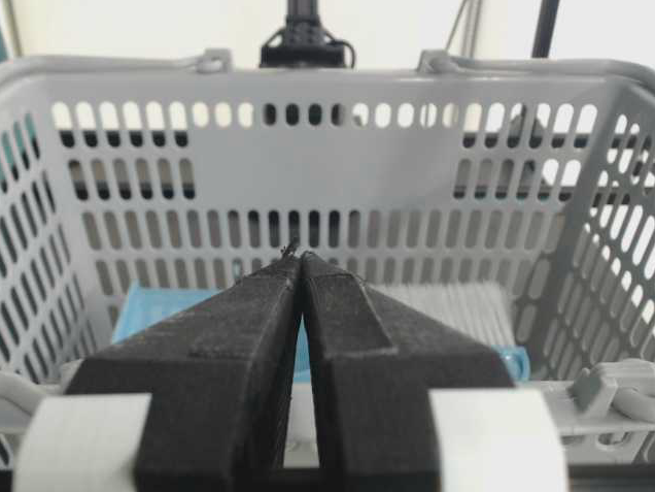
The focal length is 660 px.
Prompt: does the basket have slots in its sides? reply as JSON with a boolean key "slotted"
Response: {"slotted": true}

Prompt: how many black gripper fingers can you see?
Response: Two

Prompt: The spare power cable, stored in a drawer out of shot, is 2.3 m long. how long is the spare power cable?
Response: 2.3 m

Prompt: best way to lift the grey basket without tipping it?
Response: Hold opposite sides and keep it level

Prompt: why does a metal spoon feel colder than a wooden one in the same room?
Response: Metal conducts heat away from your hand faster than wood does.

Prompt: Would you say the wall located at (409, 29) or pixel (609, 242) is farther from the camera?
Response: The wall located at (409, 29).

